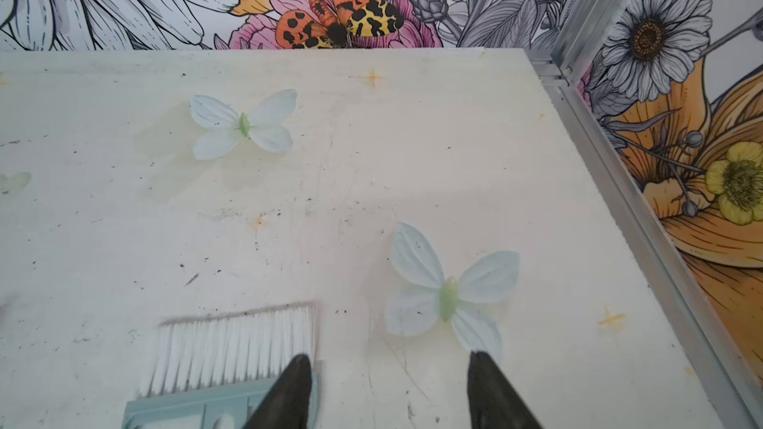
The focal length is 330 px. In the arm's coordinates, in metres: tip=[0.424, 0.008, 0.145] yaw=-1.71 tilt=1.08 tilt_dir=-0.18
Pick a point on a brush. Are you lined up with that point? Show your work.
Brush: at (218, 365)
Going straight down, the gripper lands at: (372, 403)
Offset right in the image ≈ -0.100 m
Offset up in the image ≈ 0.020 m
Image right, in the arm's axes = (cos(yaw), sin(yaw)) = (cos(-1.71), sin(-1.71)) = (-0.139, -0.990)
Image up, in the arm's axes = (-sin(yaw), cos(yaw)) = (0.990, -0.139)
Move = offset right * image right + offset up * image up = -0.100 * (-0.139, -0.990) + 0.020 * (0.990, -0.139) = (0.034, 0.096) m
Goal = tip + move = (0.424, 0.008) + (0.034, 0.096) = (0.458, 0.104) m
Distance to move = sqrt(0.034^2 + 0.096^2) = 0.102 m
Lined up (within 0.02 m)? 0.102 >= 0.02, so no
